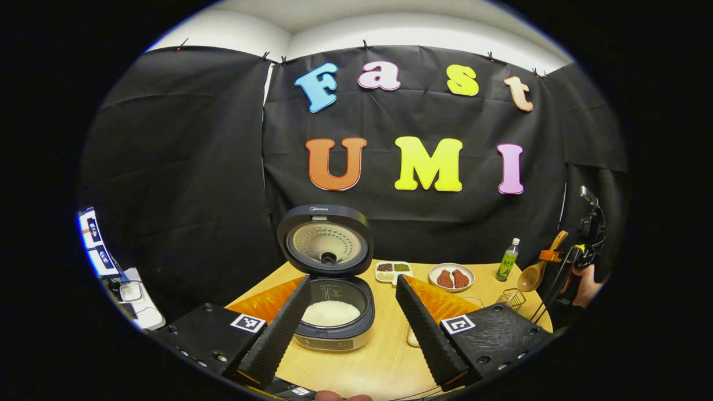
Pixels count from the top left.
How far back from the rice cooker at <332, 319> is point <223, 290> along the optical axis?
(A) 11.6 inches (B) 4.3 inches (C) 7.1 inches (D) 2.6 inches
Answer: A
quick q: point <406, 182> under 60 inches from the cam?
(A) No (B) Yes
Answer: B
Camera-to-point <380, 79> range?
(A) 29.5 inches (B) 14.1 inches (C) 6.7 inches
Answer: A
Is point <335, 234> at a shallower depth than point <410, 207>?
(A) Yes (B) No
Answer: A
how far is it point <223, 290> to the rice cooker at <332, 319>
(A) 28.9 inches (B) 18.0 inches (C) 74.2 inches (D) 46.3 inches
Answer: A
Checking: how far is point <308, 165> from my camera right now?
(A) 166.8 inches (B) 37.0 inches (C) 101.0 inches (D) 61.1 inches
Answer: B
